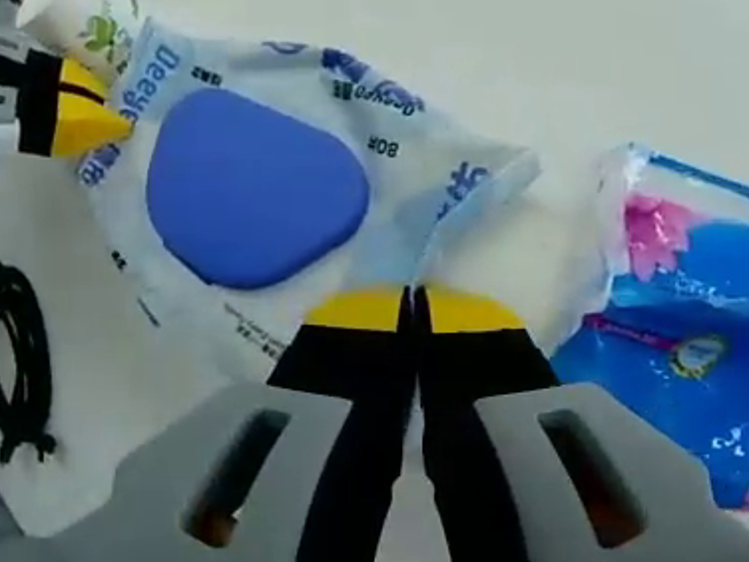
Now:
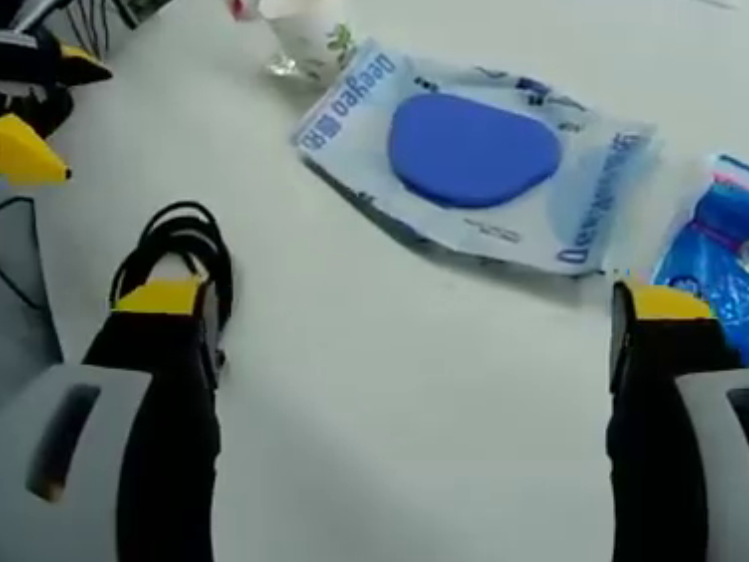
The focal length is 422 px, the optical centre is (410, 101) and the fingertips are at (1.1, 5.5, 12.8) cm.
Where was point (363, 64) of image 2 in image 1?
[142, 65]
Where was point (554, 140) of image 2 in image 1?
[359, 172]
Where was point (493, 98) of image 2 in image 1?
[284, 92]
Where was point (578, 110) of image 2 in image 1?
[400, 112]
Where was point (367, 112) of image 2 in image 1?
[143, 130]
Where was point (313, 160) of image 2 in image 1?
[91, 200]
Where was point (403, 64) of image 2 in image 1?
[185, 53]
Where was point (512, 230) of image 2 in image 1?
[277, 337]
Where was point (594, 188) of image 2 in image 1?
[414, 262]
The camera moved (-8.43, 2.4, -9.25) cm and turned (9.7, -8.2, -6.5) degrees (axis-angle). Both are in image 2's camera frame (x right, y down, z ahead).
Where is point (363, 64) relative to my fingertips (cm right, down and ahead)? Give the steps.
Match in image 1: (142, 65)
Lens distortion: too large to triangulate
Depth by eye: about 30.5 cm
Right of the camera = (x - centre x) * depth / focal length = (363 - 410) * 30.5 / 422 = -3.4 cm
Down from the camera = (y - centre y) * depth / focal length = (64 - 101) * 30.5 / 422 = -2.7 cm
Offset = (right, down, depth) - fingertips = (-3.4, -2.7, 30.5) - (1.1, 5.5, 12.8) = (-4.5, -8.2, 17.7) cm
Between the fingers? no
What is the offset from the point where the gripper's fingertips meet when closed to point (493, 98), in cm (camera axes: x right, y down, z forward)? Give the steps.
Match in image 1: (284, 92)
Lens distortion: small
With the camera's turn undone = (284, 92) rotated by (-9.7, 8.2, 6.5) degrees = (345, 152)
Parallax in x = 345 - 493 = -148 px
Pixels from centre = 345 - 410 = -65 px
Depth = (focal length * move right - pixels from centre * move ahead) / parallax = (422 * (-8.43) - (-65) * (-9.25)) / (-148) = (-3557.46 - 601.25) / (-148) = -4158.71 / (-148) = 28.1 cm
Right of the camera = (x - centre x) * depth / focal length = (493 - 410) * 28.1 / 422 = 5.5 cm
Down from the camera = (y - centre y) * depth / focal length = (98 - 101) * 28.1 / 422 = -0.2 cm
Offset = (right, down, depth) - fingertips = (5.5, -0.2, 28.1) - (1.1, 5.5, 12.8) = (4.4, -5.7, 15.3) cm
Between the fingers? no
